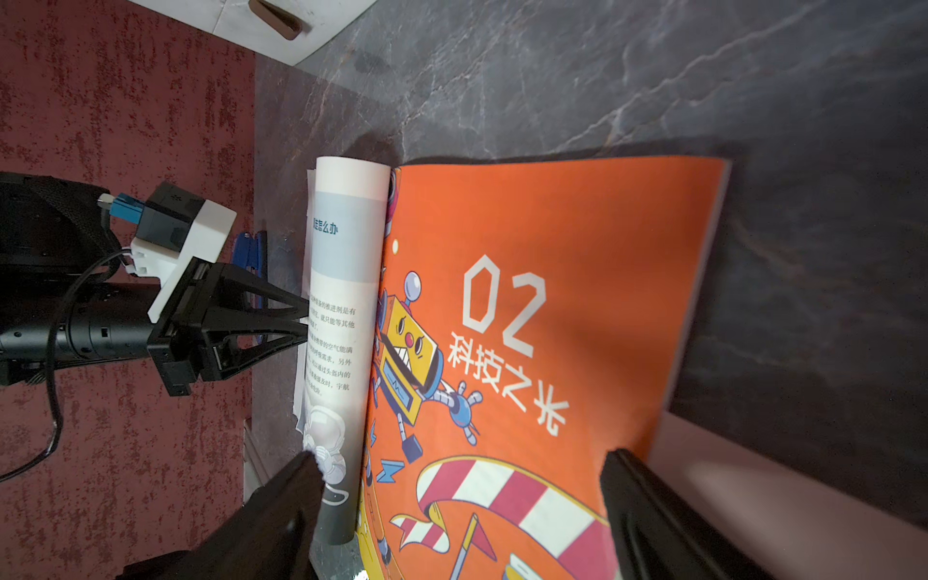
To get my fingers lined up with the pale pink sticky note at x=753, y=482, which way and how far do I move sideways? right by 3.1 in
